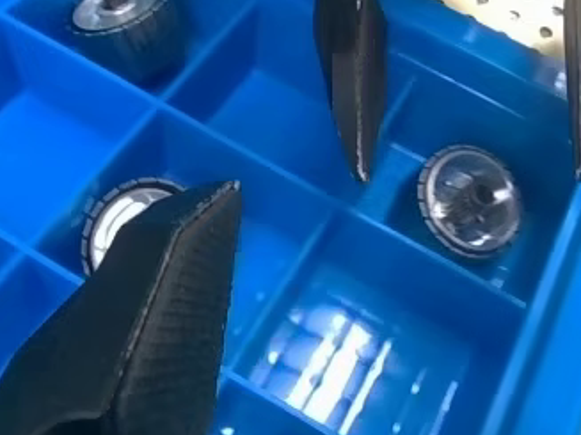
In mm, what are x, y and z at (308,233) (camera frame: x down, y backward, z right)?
(5, -209, 6)

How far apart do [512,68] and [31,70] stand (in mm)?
147

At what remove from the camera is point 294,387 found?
0.200 meters

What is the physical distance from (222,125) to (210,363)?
147mm

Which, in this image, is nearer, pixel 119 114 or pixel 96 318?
pixel 96 318

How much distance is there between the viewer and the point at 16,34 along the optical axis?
0.691ft

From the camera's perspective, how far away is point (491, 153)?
0.705ft

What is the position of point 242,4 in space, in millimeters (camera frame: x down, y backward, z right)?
(-69, -224, -15)

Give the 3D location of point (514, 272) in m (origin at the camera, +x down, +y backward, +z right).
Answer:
(0.017, -0.206, 0.067)

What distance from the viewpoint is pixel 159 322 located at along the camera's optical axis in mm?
73

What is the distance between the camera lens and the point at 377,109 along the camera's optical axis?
0.645 feet

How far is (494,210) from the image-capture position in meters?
0.205

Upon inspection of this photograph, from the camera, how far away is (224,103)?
23.0 cm

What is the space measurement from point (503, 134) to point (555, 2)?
107mm

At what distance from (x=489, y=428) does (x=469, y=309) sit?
0.041 metres

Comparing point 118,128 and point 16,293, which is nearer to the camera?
point 16,293

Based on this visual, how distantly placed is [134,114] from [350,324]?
0.293ft

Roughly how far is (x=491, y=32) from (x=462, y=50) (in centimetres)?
1.0

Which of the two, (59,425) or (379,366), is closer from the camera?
(59,425)

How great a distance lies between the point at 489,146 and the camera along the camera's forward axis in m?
0.217

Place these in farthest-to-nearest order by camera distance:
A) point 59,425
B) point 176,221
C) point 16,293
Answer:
point 16,293 → point 176,221 → point 59,425

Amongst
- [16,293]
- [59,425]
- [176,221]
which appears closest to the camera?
[59,425]

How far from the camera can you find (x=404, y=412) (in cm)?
19.9
